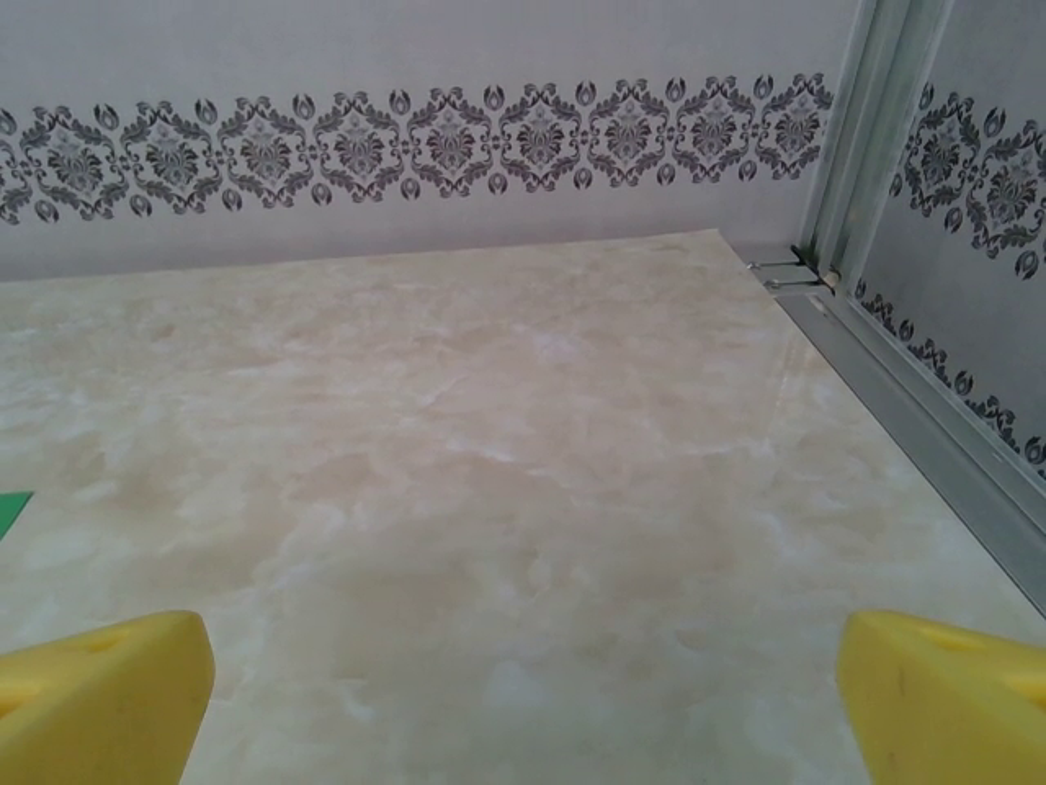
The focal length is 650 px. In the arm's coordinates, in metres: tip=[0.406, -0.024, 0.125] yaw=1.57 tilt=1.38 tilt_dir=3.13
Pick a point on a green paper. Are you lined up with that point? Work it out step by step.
Green paper: at (12, 502)
Spot straight below the gripper: below the image
Offset right in the image ~ -0.209 m
Offset up in the image ~ 0.134 m
Image right, in the arm's axes = (cos(yaw), sin(yaw)) = (cos(1.57), sin(1.57)) = (0.001, 1.000)
Image up, in the arm's axes = (-sin(yaw), cos(yaw)) = (-1.000, 0.001)
Move = offset right * image right + offset up * image up = -0.209 * (0.001, 1.000) + 0.134 * (-1.000, 0.001) = (-0.134, -0.209) m
Goal = tip + move = (0.406, -0.024) + (-0.134, -0.209) = (0.272, -0.233) m
Length of the move = sqrt((-0.134)**2 + (-0.209)**2) = 0.248 m
Lined up (within 0.02 m)? 0.248 >= 0.02, so no
